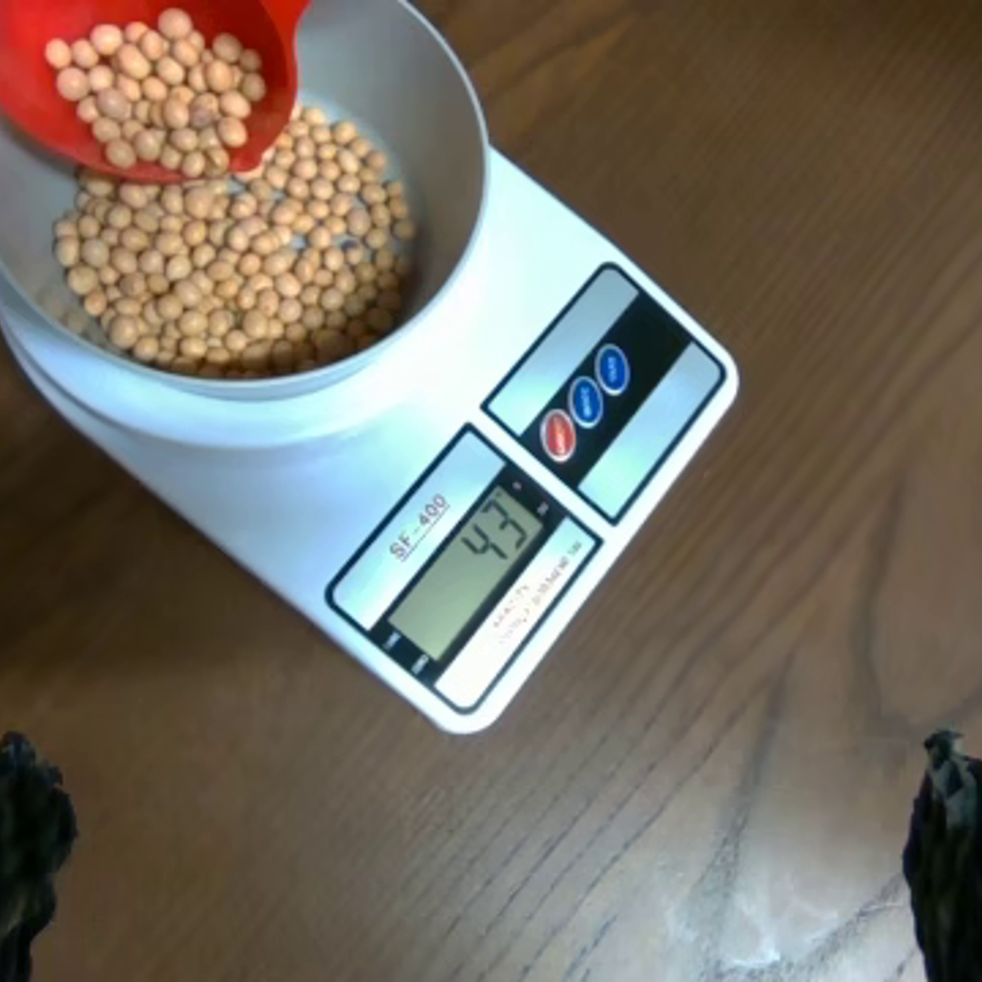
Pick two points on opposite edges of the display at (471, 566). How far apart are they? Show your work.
True size: about 5.1 cm
Edges: (413, 640), (520, 505)
Size in the image = sqrt((520 - 413)^2 + (640 - 505)^2) = 172 px
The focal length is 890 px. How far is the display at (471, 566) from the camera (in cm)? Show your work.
Distance from the camera = focal length * true size / size in the image = 890 * 5.1 / 172 = 26.4 cm
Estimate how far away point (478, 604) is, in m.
0.260
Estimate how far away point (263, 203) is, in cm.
24.4
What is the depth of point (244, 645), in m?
0.263
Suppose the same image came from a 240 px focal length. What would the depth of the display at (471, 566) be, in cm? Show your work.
Distance from the camera = focal length * true size / size in the image = 240 * 5.1 / 172 = 7.1 cm
